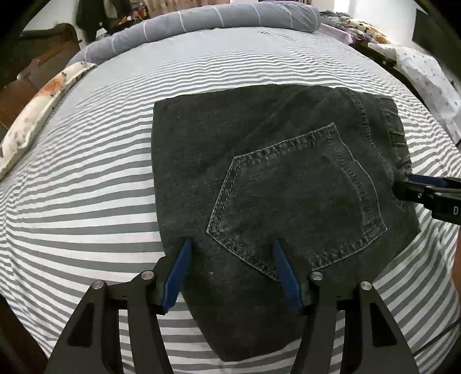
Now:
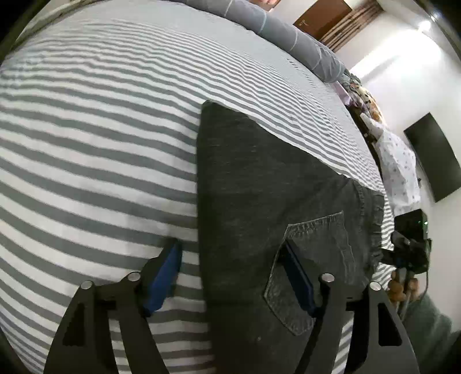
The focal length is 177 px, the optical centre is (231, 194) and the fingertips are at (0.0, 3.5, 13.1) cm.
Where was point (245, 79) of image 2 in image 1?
[205, 71]
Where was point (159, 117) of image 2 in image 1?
[133, 135]
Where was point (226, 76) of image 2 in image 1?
[185, 80]
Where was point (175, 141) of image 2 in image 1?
[143, 145]
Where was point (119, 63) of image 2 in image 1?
[104, 118]
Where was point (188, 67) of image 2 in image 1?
[151, 92]
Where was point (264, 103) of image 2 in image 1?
[225, 80]
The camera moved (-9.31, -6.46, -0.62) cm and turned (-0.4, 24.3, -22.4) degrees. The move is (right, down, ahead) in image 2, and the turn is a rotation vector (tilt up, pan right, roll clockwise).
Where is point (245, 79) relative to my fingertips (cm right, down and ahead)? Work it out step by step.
In image 1: (205, 71)
Lens distortion: large, but it has little effect on this depth
Corrected for the turn = (205, 71) rotated by (0.4, -24.3, 22.4) degrees = (179, 41)
Parallax in x = 179 - 245 = -66 px
Pixels from centre = 179 - 231 = -52 px
Depth = (focal length × move right - pixels from centre × move ahead) / parallax = (177 × (-9.31) - (-52) × (-0.62)) / (-66) = (-1647.87 - 32.24) / (-66) = -1680.11 / (-66) = 25.5 cm
Right of the camera ≈ 2.5 cm
Down from the camera ≈ -19.5 cm
From the fingertips = (right, down, depth) - fingertips = (2.5, -19.5, 25.5) - (0.0, 3.5, 13.1) = (2.5, -23.0, 12.4) cm
Between the fingers? no
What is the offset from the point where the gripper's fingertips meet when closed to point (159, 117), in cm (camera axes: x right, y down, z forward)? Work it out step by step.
In image 1: (133, 135)
Lens distortion: too large to triangulate
Depth ≈ 13.9 cm
Right of the camera ≈ -6.4 cm
Down from the camera ≈ -6.9 cm
From the fingertips = (right, down, depth) - fingertips = (-6.4, -6.9, 13.9) - (0.0, 3.5, 13.1) = (-6.4, -10.4, 0.8) cm
Between the fingers? no
